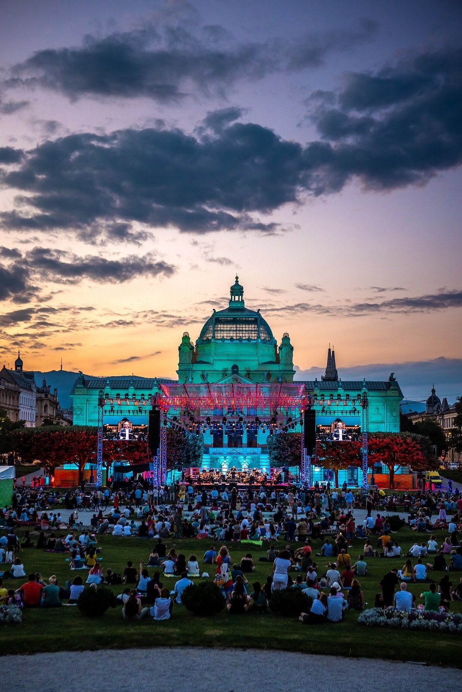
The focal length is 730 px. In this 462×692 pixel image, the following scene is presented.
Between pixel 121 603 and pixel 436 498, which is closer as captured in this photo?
pixel 121 603

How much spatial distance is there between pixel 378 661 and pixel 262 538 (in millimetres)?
19437

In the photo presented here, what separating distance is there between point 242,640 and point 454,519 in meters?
23.4

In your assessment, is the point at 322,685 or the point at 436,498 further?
the point at 436,498

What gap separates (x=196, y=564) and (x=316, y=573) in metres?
4.19

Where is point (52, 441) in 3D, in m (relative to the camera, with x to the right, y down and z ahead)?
(-18.24, 9.74, 74.06)

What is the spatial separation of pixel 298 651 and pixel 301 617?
2224 mm

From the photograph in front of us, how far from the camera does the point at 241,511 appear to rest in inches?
1558

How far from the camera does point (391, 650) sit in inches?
624

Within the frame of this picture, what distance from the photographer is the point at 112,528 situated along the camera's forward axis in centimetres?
3769

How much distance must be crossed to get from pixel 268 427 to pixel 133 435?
42.7 ft

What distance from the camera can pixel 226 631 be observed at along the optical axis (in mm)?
17172

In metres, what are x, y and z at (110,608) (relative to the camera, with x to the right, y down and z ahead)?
(-3.25, 7.09, 19.58)

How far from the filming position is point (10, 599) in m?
18.8

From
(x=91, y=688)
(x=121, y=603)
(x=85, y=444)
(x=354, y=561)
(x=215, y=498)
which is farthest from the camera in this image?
(x=85, y=444)

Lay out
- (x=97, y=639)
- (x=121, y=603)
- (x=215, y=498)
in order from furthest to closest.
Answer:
(x=215, y=498) → (x=121, y=603) → (x=97, y=639)

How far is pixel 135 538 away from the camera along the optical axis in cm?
3500

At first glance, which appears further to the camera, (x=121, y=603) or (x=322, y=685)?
(x=121, y=603)

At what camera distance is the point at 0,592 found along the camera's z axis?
19.0 meters

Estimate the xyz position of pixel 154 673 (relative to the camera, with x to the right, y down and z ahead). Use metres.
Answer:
(-1.51, 6.48, 14.36)

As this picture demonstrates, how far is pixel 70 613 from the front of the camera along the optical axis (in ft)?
62.0

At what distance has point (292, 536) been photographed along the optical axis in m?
34.0

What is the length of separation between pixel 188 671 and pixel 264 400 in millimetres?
48542
